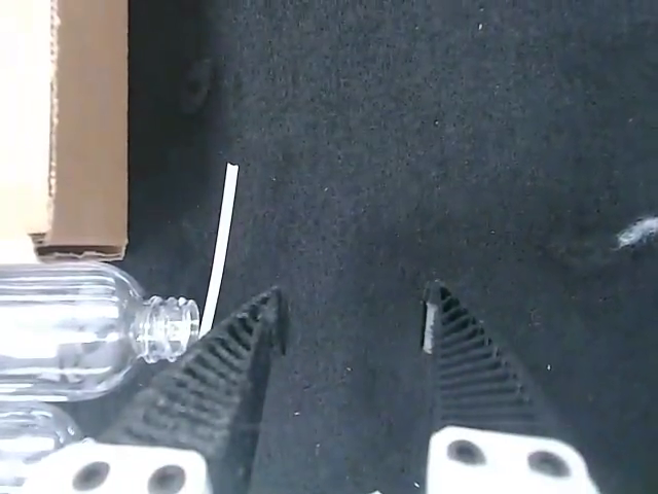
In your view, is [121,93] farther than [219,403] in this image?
Yes

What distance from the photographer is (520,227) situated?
0.536 ft

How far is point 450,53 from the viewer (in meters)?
0.164

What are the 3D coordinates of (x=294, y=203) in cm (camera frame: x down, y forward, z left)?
(-1.3, 16.5, 1.0)

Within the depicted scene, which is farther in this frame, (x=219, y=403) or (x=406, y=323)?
(x=406, y=323)

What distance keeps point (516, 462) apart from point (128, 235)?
14.0 centimetres

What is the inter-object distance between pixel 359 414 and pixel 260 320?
0.226 ft

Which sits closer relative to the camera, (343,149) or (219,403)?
(219,403)

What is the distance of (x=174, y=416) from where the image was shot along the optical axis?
0.086 metres

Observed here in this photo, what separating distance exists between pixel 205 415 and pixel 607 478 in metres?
0.150

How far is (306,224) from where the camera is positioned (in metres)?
0.165

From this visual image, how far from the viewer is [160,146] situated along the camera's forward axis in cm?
16.6

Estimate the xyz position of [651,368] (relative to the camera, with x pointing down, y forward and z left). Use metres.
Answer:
(0.044, 0.162, -0.114)

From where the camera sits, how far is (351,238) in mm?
164

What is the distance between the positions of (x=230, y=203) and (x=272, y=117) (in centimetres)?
3.4

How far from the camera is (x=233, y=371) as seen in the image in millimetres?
98

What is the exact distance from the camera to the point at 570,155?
16.3cm

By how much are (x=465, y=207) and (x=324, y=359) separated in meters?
0.073

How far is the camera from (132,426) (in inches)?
3.28

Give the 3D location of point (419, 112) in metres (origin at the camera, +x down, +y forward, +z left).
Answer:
(-0.045, 0.164, -0.034)

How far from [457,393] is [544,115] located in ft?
0.376
